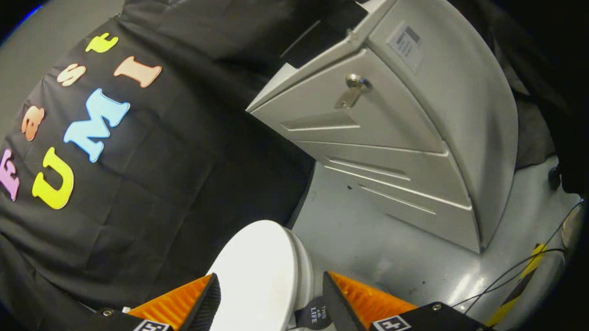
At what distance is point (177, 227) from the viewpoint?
83.2 cm

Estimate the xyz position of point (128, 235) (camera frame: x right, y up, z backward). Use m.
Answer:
(-0.746, -0.343, -0.713)

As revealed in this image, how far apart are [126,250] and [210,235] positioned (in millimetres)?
430

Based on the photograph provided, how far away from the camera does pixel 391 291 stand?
0.47 m

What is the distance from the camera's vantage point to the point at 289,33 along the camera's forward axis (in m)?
0.73

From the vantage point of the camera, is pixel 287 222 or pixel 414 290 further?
pixel 287 222

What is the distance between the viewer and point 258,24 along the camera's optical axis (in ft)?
2.37

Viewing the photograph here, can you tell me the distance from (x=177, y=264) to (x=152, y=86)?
1.03m

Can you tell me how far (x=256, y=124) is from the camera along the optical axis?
3.680ft

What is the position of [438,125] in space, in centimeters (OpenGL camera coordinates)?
(11.4, 3.9, -14.2)

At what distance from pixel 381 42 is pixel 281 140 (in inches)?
42.96

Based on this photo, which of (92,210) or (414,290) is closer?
(414,290)

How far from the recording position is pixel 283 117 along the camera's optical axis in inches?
13.57

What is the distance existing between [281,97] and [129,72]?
112.0 cm

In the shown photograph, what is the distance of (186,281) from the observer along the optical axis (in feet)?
2.59

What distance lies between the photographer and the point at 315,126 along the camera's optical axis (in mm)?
304

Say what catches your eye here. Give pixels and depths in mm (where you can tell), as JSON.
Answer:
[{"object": "grey cabinet", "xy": [407, 138], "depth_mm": 183}, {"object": "grey floor", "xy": [373, 237], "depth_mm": 639}, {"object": "metal latch", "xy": [353, 90]}, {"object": "yellow-black strip", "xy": [518, 289]}, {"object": "white toilet lid", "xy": [255, 296]}]

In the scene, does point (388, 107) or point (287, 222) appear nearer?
point (388, 107)
